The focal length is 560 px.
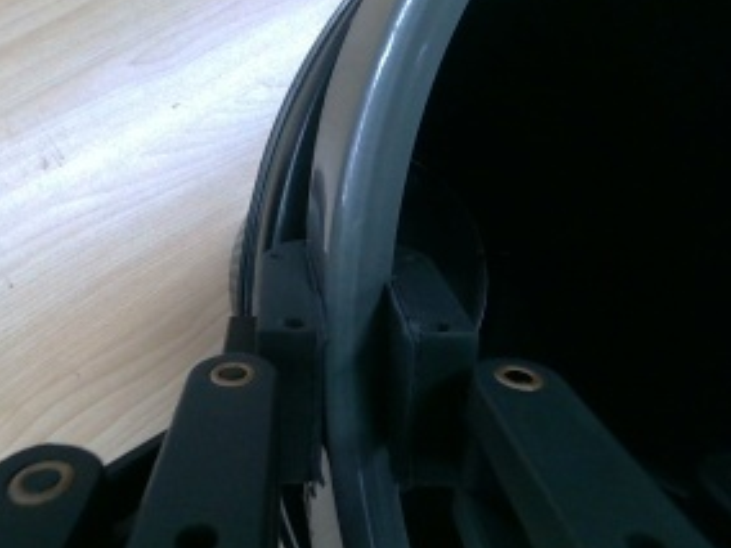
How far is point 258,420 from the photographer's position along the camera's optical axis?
64 millimetres

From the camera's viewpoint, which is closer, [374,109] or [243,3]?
[374,109]

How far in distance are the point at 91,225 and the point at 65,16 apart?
134mm

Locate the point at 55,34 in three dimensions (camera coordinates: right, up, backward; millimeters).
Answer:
(-196, 152, -329)

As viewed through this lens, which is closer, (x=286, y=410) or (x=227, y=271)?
(x=286, y=410)

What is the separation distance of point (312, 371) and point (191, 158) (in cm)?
31.4

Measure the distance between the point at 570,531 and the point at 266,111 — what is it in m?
0.362

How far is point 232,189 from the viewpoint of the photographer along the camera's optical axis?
37.1 cm

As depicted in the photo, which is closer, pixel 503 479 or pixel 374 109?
pixel 503 479

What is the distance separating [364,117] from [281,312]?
3.3cm

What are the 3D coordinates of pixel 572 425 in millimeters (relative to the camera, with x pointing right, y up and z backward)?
(24, -18, -68)

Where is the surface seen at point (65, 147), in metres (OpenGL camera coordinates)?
(-0.191, 0.081, -0.333)

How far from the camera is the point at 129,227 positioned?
34.9 centimetres

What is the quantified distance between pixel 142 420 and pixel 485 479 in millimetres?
331

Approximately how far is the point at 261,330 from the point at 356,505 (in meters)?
0.034

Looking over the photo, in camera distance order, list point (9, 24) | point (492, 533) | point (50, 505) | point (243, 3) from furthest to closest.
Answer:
point (243, 3) → point (9, 24) → point (492, 533) → point (50, 505)

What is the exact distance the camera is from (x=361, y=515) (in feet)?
0.297

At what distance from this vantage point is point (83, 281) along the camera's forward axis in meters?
0.339

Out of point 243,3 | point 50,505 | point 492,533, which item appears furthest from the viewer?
point 243,3

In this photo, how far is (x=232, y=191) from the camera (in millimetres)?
371

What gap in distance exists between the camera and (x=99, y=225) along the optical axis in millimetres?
342

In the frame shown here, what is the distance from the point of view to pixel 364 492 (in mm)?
91

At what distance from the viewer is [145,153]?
13.80 inches
